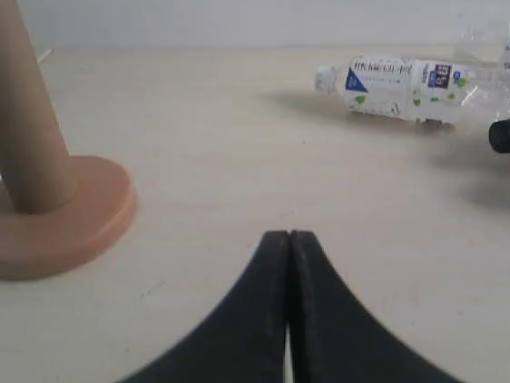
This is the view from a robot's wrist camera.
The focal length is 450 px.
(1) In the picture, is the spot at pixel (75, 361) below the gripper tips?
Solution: yes
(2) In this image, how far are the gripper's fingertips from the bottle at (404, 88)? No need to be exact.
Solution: 37 cm
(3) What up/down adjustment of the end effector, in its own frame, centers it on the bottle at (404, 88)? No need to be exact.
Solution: down: 4 cm
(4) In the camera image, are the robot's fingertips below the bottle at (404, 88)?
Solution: yes
